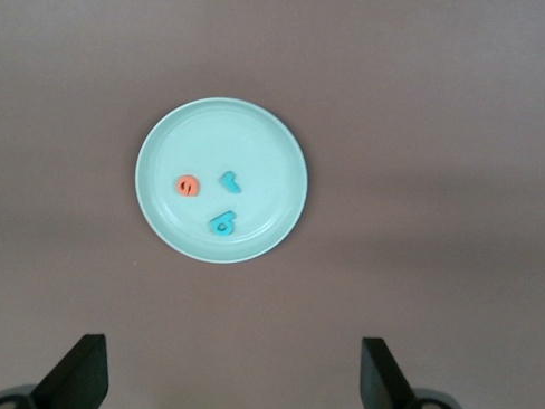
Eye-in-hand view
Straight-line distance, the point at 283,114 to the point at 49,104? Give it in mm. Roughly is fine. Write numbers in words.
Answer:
Two hundred seventy-four millimetres
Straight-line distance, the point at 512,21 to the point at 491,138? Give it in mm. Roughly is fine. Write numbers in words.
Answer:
One hundred twenty-nine millimetres
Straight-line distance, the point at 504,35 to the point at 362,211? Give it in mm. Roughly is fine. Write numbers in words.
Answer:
Two hundred fifty-three millimetres
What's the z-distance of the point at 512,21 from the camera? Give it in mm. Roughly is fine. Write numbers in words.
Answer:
Four hundred sixty-nine millimetres
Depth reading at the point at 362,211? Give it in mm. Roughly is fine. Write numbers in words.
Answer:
Five hundred thirty-five millimetres
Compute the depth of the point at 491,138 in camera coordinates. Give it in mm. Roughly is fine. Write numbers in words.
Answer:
Five hundred seven millimetres
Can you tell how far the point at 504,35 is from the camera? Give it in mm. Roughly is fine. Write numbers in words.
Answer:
Four hundred seventy-three millimetres
